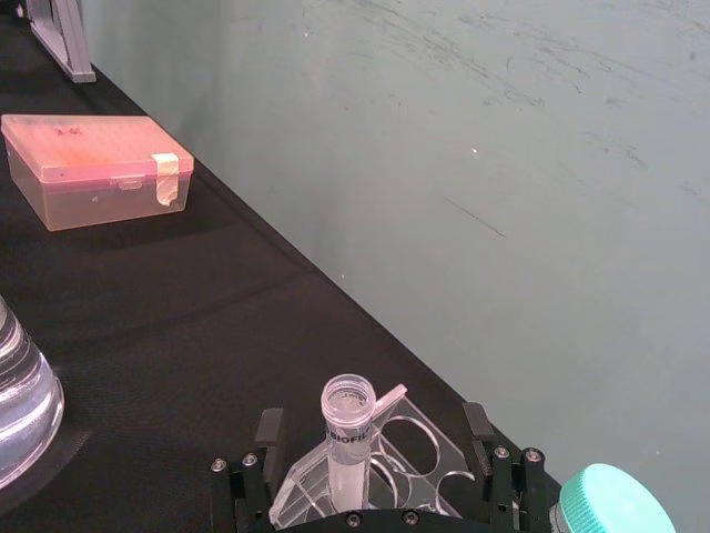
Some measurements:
Prompt: Verify: pixel [340, 208] has smaller depth from the camera than the tube located at [350, 428]. Return a boolean.
Response: false

Prompt: Based on this photo, what's the distance between the tube located at [350, 428] and pixel [616, 150] (mm)?
Response: roughly 539mm

Prompt: Estimate depth: pixel [616, 150]. Give it in mm.
Response: roughly 529mm

